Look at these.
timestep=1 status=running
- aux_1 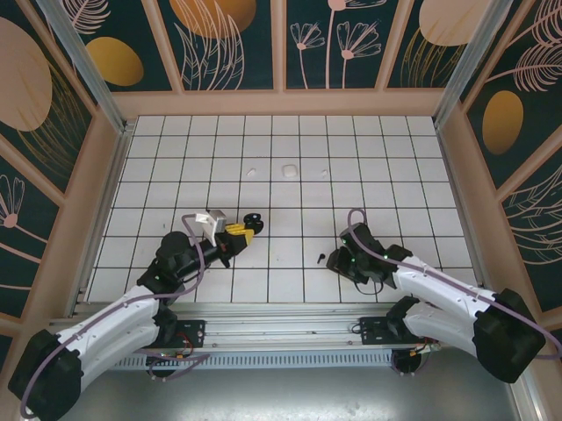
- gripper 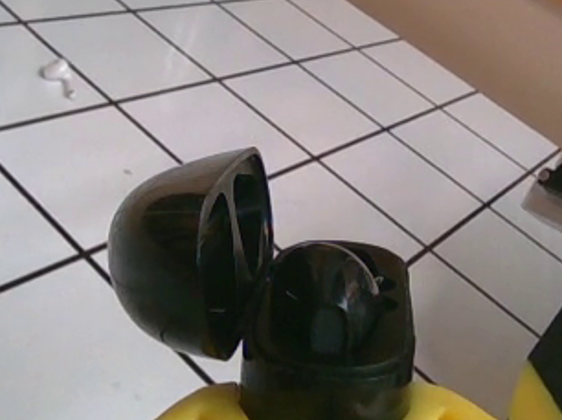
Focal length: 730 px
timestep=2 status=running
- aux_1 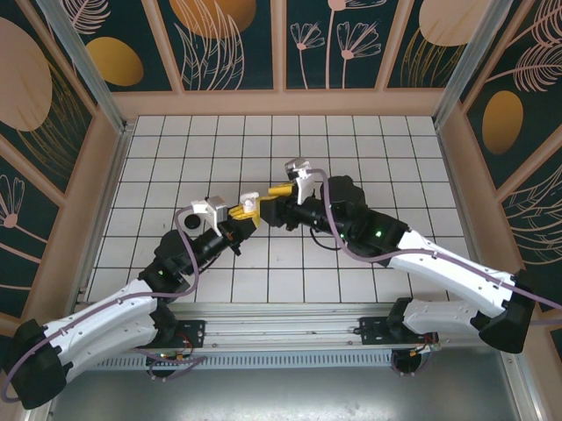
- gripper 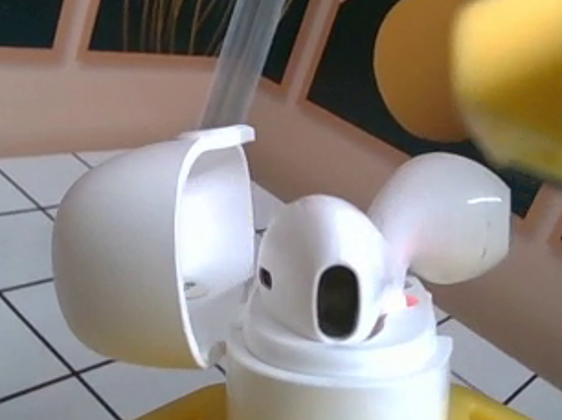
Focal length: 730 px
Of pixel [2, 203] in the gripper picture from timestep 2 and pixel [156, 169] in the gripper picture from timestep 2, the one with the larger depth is pixel [2, 203] in the gripper picture from timestep 2.
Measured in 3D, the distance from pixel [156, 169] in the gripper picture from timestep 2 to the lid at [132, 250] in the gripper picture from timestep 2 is 0.9 cm.
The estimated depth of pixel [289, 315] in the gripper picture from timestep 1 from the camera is 8.3 cm.
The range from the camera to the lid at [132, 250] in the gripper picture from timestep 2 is 7.6 cm.
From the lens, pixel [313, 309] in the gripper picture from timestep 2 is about 6.0 cm away.
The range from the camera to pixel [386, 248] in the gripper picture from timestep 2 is 6.6 cm.
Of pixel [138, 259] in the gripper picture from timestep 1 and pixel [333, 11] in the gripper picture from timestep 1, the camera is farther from pixel [333, 11] in the gripper picture from timestep 1.
